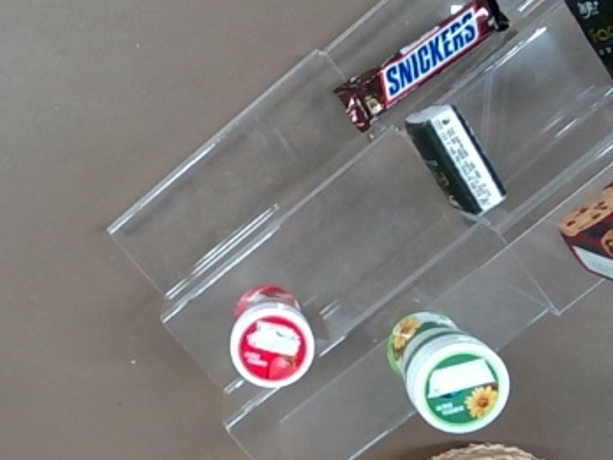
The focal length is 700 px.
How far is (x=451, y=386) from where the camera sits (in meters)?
0.37

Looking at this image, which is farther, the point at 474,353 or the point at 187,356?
the point at 187,356

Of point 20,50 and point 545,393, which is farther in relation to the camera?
point 545,393

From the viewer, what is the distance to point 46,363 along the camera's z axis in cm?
59.5

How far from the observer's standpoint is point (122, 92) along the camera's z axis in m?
0.57

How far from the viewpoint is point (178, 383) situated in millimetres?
611

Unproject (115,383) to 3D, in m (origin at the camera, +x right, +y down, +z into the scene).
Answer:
(-0.170, 0.137, 0.604)

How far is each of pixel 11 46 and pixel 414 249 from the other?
0.37 meters

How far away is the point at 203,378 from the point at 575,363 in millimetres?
332

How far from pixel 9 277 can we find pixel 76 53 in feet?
0.65

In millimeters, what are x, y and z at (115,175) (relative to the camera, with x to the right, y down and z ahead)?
(-161, -46, 581)

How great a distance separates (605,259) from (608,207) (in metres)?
0.03

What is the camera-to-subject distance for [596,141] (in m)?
0.58

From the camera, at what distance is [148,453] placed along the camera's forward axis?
0.61 meters

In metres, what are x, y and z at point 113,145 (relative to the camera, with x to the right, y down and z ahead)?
(-0.161, -0.071, 0.577)

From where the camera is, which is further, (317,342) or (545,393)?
(545,393)

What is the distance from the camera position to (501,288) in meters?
0.53

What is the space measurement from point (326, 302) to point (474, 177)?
0.20 m

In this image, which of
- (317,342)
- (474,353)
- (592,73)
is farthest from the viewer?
(592,73)

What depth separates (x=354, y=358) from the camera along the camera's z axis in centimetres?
57.7

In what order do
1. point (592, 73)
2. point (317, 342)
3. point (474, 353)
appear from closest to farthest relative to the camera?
point (474, 353), point (317, 342), point (592, 73)

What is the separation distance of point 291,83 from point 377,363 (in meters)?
0.24

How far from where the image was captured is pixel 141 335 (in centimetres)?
60.1
